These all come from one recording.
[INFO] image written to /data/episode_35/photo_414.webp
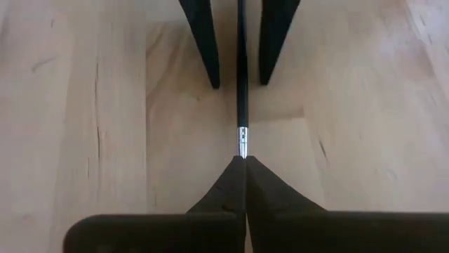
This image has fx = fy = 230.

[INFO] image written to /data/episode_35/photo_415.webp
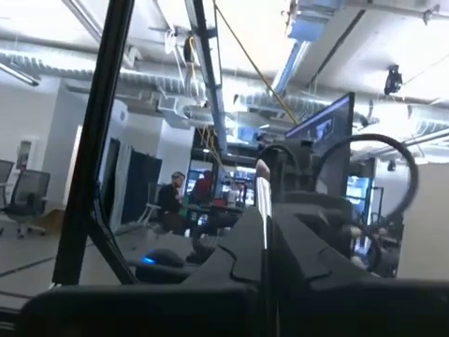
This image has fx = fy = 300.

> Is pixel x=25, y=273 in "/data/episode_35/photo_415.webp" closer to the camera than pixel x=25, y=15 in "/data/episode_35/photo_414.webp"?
nope
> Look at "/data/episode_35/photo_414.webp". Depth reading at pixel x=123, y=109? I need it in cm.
13.3 centimetres
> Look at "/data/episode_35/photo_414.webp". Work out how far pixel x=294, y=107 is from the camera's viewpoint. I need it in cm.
13.7 centimetres
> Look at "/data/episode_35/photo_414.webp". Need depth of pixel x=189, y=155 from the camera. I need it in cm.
12.5 centimetres
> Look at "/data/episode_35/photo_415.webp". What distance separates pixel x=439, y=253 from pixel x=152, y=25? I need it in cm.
393.4 centimetres
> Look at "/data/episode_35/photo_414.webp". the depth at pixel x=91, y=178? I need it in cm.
11.9 centimetres
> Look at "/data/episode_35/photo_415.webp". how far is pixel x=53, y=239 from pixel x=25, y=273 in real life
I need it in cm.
134.9 centimetres
